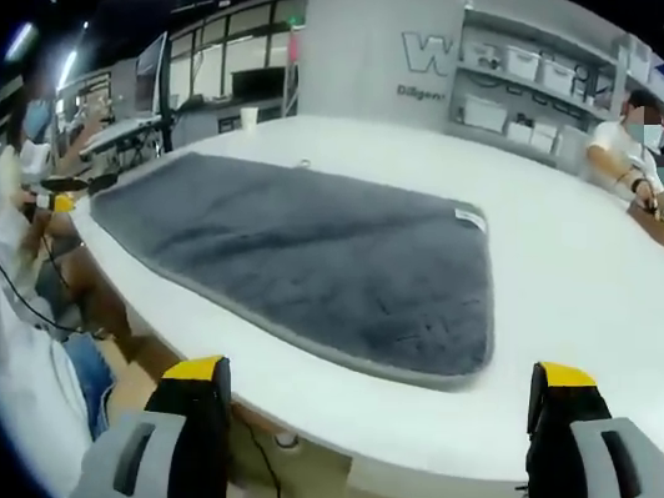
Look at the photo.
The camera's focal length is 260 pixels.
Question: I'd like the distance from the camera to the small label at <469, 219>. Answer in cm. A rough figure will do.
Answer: 35 cm, roughly.

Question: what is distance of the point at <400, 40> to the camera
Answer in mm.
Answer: Roughly 2037 mm from the viewpoint.

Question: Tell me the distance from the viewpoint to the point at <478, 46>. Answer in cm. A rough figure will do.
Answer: Approximately 145 cm.

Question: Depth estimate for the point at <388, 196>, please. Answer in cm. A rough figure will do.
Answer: Somewhere near 40 cm.

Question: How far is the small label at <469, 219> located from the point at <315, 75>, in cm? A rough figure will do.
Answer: About 291 cm.

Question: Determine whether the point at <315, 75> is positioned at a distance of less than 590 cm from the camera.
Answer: yes

